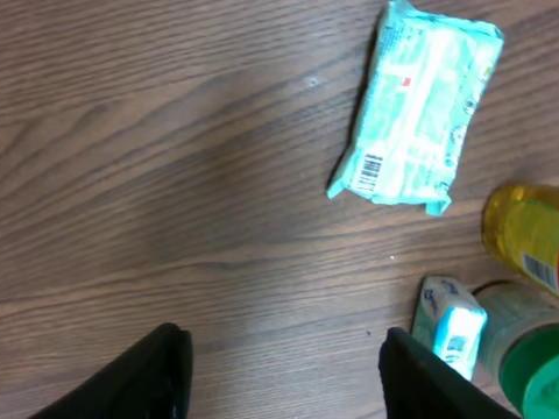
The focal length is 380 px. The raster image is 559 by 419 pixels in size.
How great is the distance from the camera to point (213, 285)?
0.287 meters

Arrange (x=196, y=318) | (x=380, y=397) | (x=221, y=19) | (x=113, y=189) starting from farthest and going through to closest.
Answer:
1. (x=380, y=397)
2. (x=196, y=318)
3. (x=113, y=189)
4. (x=221, y=19)

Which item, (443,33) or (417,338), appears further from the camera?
(417,338)

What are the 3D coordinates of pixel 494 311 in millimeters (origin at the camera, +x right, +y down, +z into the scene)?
(149, 71, 260)

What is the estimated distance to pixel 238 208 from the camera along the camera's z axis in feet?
0.891

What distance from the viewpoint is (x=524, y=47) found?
0.802 ft

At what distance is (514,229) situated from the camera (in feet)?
0.783

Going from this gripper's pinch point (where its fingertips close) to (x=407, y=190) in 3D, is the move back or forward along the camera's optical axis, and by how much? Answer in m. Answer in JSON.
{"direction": "forward", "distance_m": 0.150}

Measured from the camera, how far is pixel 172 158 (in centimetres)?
26.2

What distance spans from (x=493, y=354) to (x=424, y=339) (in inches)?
1.74

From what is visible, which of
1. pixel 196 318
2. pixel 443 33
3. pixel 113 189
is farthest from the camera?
pixel 196 318

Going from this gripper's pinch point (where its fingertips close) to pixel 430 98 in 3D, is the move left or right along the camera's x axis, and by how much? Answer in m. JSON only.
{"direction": "right", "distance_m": 0.091}

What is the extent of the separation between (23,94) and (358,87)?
222mm

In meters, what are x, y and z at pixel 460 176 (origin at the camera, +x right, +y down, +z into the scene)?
(0.129, -0.024, 0.267)

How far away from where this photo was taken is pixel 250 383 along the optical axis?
1.018 ft

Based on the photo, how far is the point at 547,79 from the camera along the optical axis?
0.820ft

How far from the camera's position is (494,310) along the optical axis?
26.1 cm

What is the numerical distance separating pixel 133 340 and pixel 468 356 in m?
0.246

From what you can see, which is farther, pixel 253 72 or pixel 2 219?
pixel 2 219

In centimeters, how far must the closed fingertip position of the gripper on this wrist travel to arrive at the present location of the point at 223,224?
18.5

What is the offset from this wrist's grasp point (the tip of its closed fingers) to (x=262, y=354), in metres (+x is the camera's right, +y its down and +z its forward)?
(-0.013, 0.082, 0.208)

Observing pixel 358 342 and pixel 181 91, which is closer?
pixel 181 91

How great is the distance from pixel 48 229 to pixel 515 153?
338 millimetres

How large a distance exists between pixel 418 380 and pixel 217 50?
0.230m

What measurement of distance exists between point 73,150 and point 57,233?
0.063 metres

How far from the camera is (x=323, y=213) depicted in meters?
0.273

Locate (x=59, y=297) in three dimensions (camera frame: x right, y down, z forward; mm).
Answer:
(-168, 67, 288)
